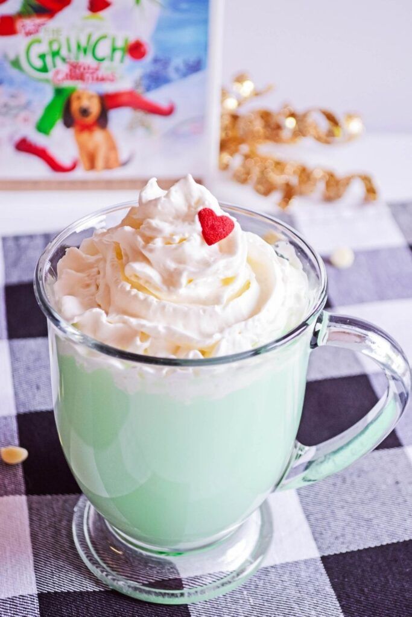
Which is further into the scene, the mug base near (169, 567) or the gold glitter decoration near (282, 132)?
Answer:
the gold glitter decoration
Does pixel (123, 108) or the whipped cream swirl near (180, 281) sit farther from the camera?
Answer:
pixel (123, 108)
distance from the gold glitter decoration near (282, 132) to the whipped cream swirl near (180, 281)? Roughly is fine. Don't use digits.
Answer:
twenty-nine centimetres
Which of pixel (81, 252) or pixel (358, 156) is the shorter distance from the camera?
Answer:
pixel (81, 252)
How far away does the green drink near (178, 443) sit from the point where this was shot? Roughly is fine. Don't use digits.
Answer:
thirty-seven centimetres
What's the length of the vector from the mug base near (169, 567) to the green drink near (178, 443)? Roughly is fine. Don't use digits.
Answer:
seven centimetres
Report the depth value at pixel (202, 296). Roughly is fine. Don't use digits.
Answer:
thirty-seven centimetres
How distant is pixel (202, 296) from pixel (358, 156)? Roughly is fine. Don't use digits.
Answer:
thirty-one centimetres
